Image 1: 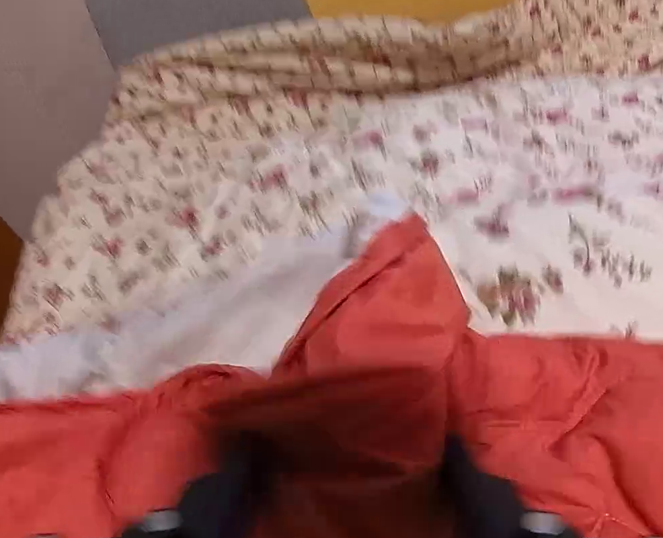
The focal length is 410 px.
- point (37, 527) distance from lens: 9.3 cm
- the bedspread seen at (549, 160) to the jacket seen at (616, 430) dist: 25.0 cm
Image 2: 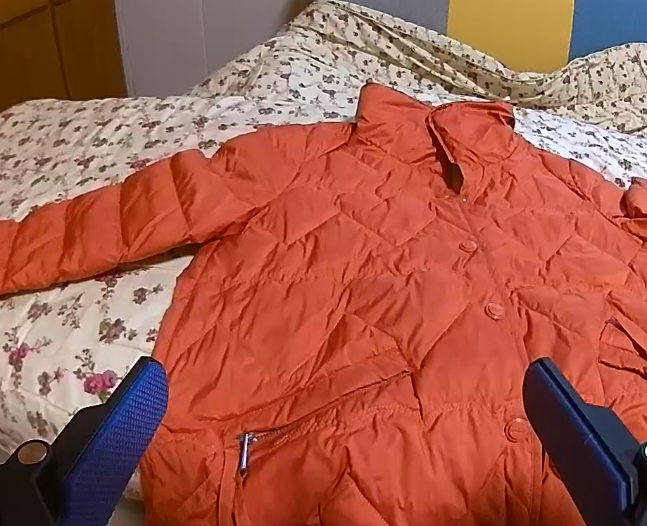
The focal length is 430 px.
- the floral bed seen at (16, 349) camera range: 32.7 cm
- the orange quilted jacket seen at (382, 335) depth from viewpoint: 31.2 cm
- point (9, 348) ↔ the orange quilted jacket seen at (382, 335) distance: 34.1 cm
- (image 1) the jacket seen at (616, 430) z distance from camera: 9.2 cm
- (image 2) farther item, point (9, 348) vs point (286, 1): Point (286, 1)
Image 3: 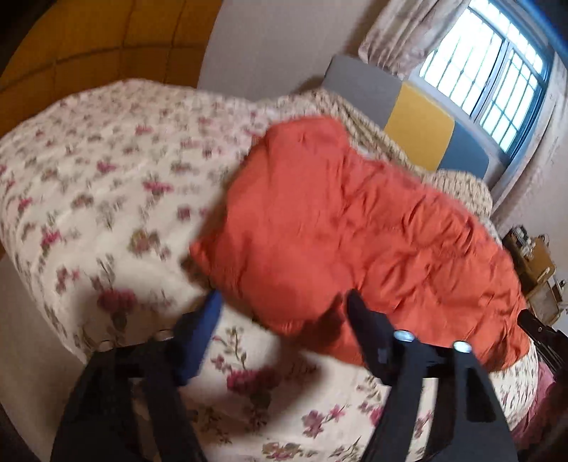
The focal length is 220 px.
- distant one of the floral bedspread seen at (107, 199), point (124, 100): Point (124, 100)
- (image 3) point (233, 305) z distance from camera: 15.8 cm
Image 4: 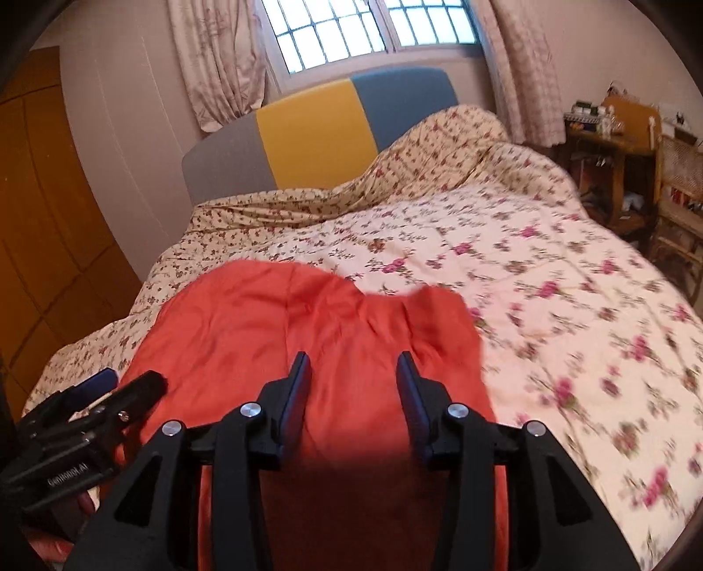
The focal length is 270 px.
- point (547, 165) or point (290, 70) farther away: Point (290, 70)
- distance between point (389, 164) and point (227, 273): 80.0 cm
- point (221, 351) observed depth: 14.0 cm
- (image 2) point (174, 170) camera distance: 46.2 cm
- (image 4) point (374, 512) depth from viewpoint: 8.0 cm
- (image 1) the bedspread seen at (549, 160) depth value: 28.5 cm
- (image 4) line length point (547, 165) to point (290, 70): 122.7 cm
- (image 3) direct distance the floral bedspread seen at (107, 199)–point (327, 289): 23.4 cm
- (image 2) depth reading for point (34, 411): 30.4 cm
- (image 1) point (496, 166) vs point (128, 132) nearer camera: Point (496, 166)
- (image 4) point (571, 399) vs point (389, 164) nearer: Point (571, 399)
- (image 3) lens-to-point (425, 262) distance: 14.5 cm
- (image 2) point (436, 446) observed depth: 24.6 cm
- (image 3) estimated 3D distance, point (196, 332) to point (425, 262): 16.2 cm
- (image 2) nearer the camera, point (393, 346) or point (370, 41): Point (393, 346)
